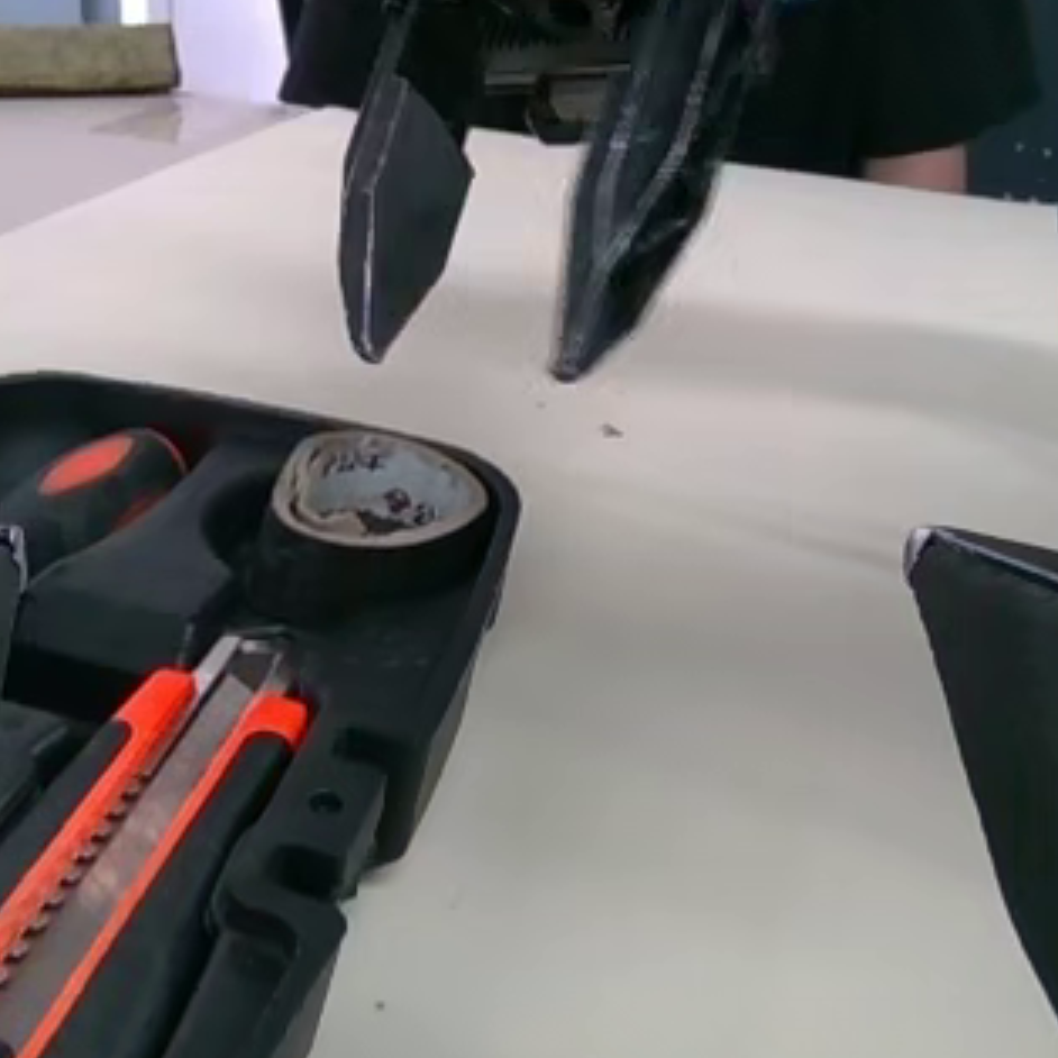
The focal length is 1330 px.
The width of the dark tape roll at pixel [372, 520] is 4.2 cm.
